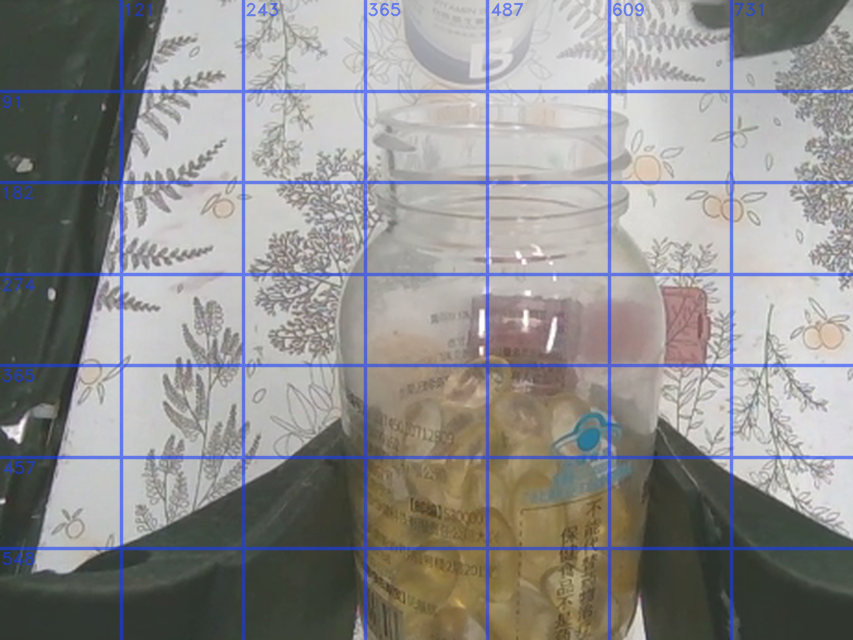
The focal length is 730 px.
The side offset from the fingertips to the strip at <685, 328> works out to 0.059 m right.
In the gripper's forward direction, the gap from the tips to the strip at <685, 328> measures 0.074 m.
